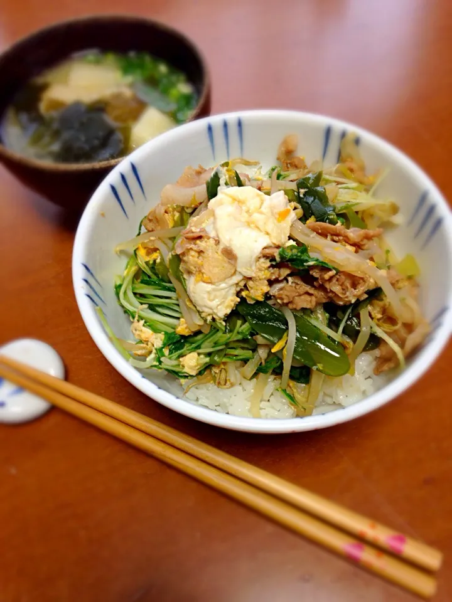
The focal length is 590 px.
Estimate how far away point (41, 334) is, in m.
0.356
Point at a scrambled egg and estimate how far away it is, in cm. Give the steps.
Position in the image: (245, 240)
Endpoints: (205, 314), (264, 195)
Size in the image = √((264 − 205)² + (314 − 195)²) = 133 px
Real size ≈ 6.0 cm
Depth = focal length × real size / size in the image = 590 × 6.0 / 133 = 26.6 cm
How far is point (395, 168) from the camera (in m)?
0.305
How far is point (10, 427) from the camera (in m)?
0.327
